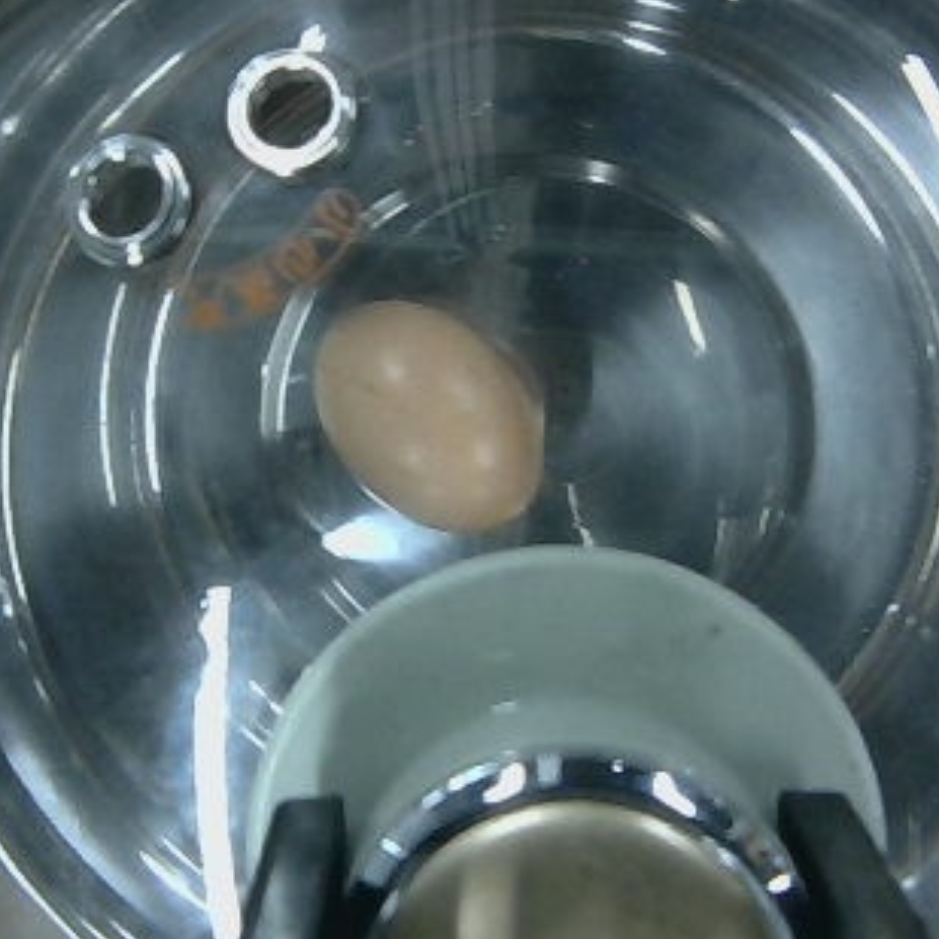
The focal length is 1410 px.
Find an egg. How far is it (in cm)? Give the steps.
Pixel: (429, 411)
Opposite edges: (326, 338), (533, 493)
Apparent size = sqrt((533 - 326)^2 + (493 - 338)^2) = 259 px
True size ≈ 5.7 cm
Depth = focal length * true size / apparent size = 1410 * 5.7 / 259 = 31.0 cm
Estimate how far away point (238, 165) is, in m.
0.262
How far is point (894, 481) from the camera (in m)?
0.296
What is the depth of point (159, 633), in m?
0.300
